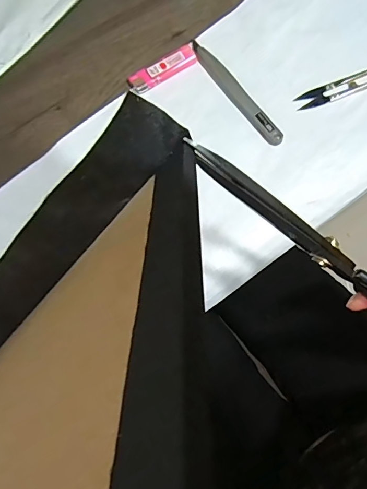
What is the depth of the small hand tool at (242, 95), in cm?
44.9
